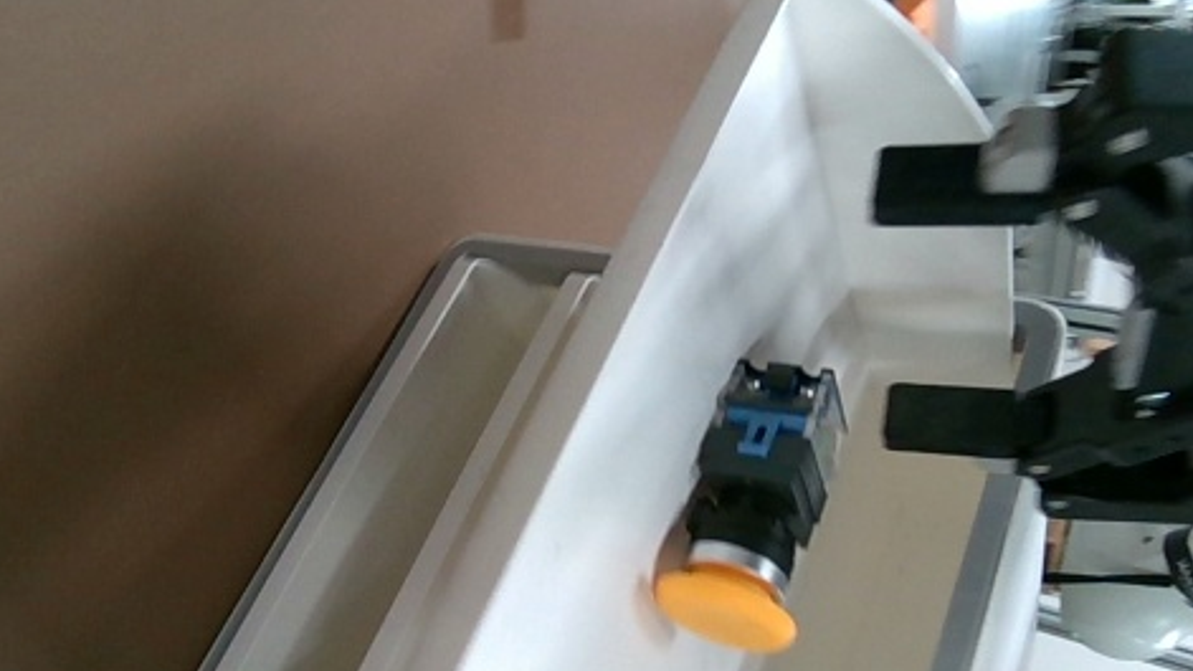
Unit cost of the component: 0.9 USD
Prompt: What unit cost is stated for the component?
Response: The stated unit cost of the component is 0.9 USD.

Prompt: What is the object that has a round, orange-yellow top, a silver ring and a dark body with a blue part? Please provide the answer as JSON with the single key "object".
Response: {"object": "push button switch"}

Prompt: Is the round orange-yellow cap @ (x=728, y=603) small enough across to fit a 2 centimetres opening? (Y/N)
Response: N

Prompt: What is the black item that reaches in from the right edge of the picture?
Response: It is a gripper with two black fingers.

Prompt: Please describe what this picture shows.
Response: The picture shows a push button switch with an orange-yellow top lying in a white bin, with a black two-fingered gripper at the right and a brown surface at the left.

